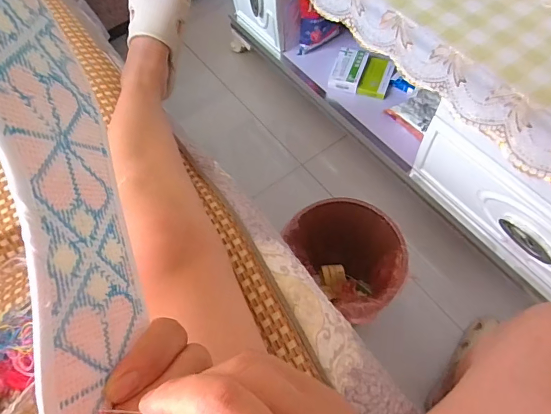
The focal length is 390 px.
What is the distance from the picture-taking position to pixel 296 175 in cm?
116.4

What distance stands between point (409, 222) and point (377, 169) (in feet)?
0.59

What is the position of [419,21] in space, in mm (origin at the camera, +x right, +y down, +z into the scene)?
(243, -313, 656)

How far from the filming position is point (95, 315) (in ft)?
0.56

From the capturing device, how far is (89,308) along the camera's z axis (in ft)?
0.56

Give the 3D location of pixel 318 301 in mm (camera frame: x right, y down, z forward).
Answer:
(58, 128, 528)

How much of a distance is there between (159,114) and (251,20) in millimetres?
727

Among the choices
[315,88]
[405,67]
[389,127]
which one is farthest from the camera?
[315,88]

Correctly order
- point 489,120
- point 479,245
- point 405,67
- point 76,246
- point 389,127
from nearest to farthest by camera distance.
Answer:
point 76,246 → point 489,120 → point 405,67 → point 479,245 → point 389,127

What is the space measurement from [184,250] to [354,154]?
841mm

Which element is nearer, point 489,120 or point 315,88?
point 489,120

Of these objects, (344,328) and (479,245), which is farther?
(479,245)

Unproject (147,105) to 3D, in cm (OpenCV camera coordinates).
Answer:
(-20.5, -16.3, 62.4)

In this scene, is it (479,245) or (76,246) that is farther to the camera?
(479,245)

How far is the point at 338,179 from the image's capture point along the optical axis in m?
1.22

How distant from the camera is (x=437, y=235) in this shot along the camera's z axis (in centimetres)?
101.1

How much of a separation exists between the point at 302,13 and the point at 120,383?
1.08m

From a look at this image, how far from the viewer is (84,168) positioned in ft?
0.63

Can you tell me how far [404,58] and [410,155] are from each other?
31.3 cm

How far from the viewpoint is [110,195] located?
0.665 ft

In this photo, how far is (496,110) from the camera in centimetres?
61.7

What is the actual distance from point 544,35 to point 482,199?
1.022ft

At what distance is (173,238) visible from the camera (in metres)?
0.44
